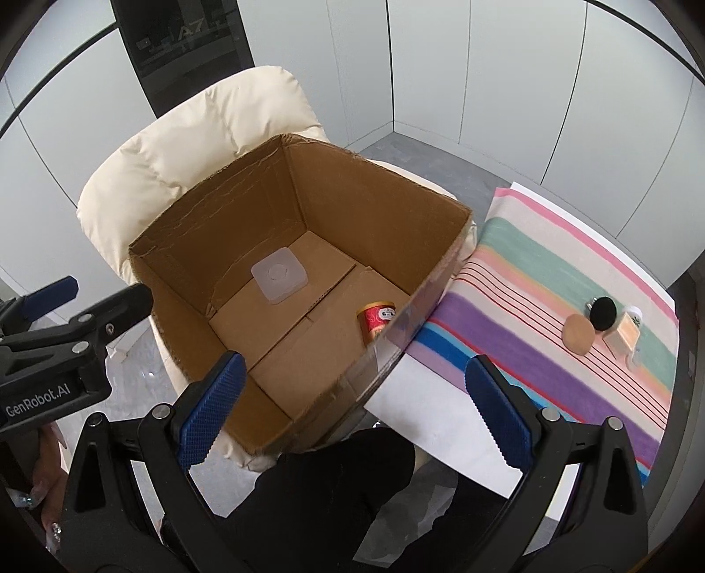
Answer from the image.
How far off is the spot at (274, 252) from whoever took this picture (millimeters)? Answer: 464 mm
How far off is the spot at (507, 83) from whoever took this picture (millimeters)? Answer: 772 mm
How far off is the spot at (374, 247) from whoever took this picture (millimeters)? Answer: 405 mm
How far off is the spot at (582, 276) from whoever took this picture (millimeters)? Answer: 363 mm
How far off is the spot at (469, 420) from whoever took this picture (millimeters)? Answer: 287 mm
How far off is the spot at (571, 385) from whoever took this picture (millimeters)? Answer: 279 mm
